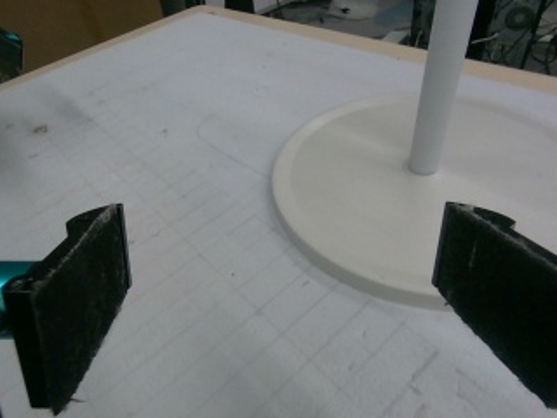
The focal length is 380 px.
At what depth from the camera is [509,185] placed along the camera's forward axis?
248mm

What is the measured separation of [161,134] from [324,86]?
17.3 cm

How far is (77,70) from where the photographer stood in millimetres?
513

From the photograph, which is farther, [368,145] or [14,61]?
[14,61]

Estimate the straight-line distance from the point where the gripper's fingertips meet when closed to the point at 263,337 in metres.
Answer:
0.106

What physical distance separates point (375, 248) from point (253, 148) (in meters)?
0.147

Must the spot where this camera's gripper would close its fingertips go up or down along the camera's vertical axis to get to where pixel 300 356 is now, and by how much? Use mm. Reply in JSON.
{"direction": "down", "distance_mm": 67}

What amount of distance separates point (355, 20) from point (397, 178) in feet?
7.849

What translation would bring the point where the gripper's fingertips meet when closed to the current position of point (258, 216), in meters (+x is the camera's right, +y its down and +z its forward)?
(-0.012, -0.001, 0.152)

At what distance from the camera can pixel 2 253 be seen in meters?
0.262

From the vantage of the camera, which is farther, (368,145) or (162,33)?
(162,33)

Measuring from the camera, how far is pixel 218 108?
15.04 inches

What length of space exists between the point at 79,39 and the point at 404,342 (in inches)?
77.42

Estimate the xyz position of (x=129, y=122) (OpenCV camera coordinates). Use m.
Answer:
(-0.156, -0.090, 0.383)

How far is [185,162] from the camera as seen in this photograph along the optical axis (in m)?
0.321

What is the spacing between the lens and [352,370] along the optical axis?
0.184 meters

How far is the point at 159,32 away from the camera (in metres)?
0.591

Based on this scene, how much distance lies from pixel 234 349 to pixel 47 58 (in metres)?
1.918

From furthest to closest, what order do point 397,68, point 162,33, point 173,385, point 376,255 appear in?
point 162,33 > point 397,68 > point 376,255 > point 173,385

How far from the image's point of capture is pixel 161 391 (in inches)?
7.20

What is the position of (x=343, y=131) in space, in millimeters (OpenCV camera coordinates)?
(52, -62, 310)

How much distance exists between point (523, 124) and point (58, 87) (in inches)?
20.27

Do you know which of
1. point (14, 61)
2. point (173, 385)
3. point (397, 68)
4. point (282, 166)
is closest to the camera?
point (173, 385)

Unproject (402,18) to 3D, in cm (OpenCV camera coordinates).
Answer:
(72.1, -111.4, 227.5)

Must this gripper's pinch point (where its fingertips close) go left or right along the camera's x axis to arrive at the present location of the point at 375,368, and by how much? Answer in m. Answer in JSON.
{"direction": "right", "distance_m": 0.047}

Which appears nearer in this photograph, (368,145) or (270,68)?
(368,145)

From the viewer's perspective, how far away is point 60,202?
29.9 centimetres
